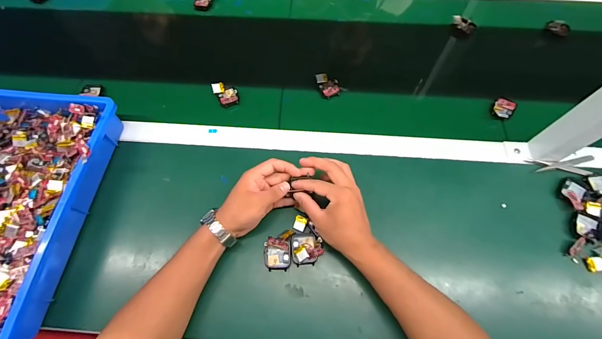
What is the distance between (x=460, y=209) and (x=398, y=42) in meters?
0.87

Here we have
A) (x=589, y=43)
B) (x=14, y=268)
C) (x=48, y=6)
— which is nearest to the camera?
(x=14, y=268)

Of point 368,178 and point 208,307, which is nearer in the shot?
point 208,307

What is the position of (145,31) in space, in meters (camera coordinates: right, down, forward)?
(-0.604, -0.536, 1.120)

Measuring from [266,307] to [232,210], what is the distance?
5.65 inches

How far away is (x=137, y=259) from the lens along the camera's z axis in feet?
1.40

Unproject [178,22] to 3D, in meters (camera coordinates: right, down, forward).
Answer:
(-0.484, -0.583, 1.142)

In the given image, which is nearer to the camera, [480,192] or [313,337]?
[313,337]

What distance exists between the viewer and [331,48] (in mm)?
1165

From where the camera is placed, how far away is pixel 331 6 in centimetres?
70.7

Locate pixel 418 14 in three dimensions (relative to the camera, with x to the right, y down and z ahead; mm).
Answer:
(419, -548, 1022)

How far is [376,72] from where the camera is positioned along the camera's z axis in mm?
1206

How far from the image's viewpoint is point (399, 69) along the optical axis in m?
1.17

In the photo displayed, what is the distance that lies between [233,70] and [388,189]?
3.382ft

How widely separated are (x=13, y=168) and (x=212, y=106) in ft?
1.01

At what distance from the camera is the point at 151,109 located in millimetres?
528

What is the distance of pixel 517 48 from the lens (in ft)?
2.21

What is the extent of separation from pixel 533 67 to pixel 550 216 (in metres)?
0.40

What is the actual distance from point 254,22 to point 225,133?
0.83 meters

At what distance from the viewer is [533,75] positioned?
0.66 metres

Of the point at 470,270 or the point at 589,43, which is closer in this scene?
the point at 470,270

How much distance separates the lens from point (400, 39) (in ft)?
3.60

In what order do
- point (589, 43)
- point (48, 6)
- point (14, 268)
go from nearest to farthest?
point (14, 268) → point (589, 43) → point (48, 6)
